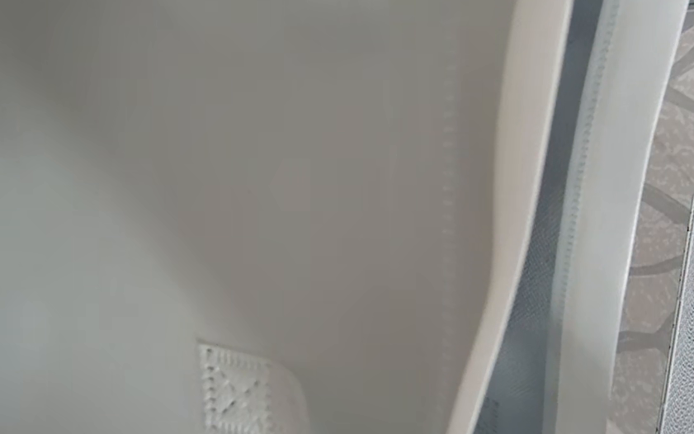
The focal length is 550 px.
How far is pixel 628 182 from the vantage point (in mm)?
186

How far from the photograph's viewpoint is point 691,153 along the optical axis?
0.717 m

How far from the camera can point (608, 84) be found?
18.5 cm

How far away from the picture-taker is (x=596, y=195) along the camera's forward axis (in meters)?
0.195

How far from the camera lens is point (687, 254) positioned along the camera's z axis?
645mm

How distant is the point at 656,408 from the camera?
696 mm

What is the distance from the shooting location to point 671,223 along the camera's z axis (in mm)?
722
